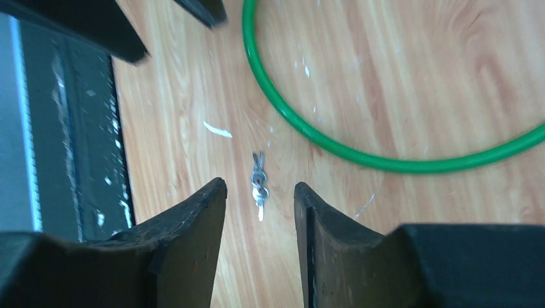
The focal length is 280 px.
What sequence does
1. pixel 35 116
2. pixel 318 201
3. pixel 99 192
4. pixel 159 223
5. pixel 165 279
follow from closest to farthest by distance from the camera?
pixel 165 279 → pixel 159 223 → pixel 318 201 → pixel 99 192 → pixel 35 116

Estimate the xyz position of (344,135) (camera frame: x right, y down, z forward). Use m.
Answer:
(0.069, -0.016, 0.255)

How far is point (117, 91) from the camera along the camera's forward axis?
312 mm

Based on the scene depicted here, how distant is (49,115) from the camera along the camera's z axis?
32.6 centimetres

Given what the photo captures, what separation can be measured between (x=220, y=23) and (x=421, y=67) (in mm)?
193

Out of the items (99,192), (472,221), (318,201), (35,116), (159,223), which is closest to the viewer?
(159,223)

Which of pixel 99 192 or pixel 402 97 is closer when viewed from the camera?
pixel 402 97

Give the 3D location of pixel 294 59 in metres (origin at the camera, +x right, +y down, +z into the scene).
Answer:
(0.024, -0.091, 0.269)

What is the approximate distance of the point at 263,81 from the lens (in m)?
0.265

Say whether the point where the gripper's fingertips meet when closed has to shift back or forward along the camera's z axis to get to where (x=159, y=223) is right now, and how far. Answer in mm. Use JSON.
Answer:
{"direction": "back", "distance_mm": 59}

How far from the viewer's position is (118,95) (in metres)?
0.311

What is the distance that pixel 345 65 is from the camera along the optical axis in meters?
0.259

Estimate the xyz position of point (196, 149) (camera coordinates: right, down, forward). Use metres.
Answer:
(-0.075, -0.004, 0.286)

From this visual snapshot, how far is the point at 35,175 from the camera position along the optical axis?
32.6cm

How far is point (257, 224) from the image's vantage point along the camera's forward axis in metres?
0.268

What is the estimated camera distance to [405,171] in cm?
23.5

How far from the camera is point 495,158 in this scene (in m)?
0.220

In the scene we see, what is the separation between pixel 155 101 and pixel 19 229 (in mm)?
232

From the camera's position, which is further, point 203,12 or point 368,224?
point 368,224

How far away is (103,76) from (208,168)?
6.68 inches

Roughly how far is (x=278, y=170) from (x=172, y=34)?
189 millimetres

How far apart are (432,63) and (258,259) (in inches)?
9.49

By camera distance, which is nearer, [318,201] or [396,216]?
[318,201]

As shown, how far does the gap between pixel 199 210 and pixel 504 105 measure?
10.38 inches

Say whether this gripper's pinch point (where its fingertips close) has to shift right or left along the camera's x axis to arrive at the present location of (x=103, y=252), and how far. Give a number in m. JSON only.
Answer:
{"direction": "left", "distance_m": 0.020}

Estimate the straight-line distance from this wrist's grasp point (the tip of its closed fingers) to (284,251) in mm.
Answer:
137

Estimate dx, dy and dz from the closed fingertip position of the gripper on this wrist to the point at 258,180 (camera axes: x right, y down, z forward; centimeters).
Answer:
(-0.5, 0.9, 12.1)
